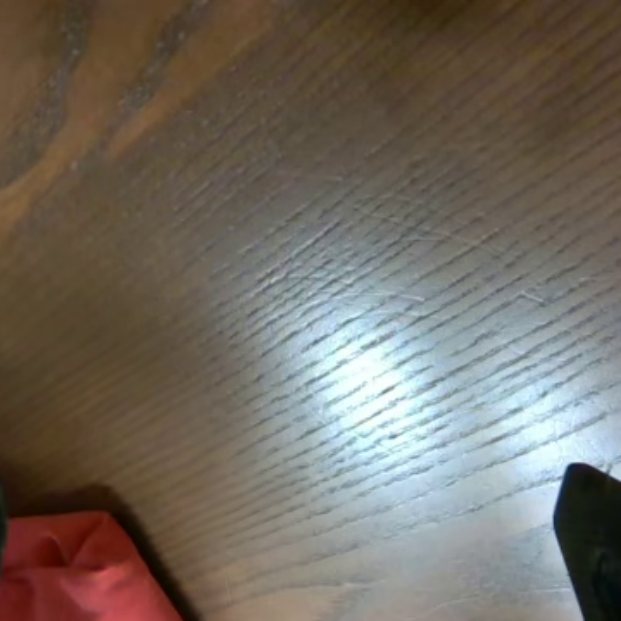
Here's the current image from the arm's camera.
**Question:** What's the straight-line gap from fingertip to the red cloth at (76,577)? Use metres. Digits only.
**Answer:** 0.158

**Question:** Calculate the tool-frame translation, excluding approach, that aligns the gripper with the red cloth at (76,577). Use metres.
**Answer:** 0.077 to the left, 0.112 down

